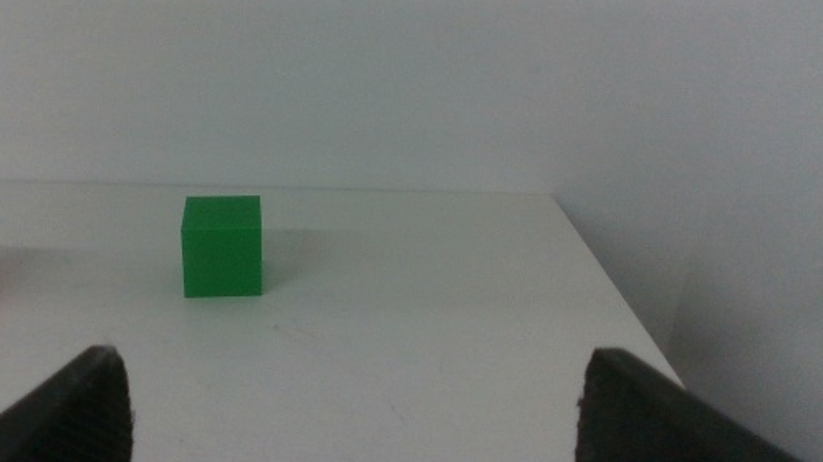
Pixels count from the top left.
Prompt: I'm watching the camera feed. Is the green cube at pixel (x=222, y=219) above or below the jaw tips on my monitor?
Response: above

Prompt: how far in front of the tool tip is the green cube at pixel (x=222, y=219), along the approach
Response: 13.9 in

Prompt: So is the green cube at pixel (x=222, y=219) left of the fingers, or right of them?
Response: left

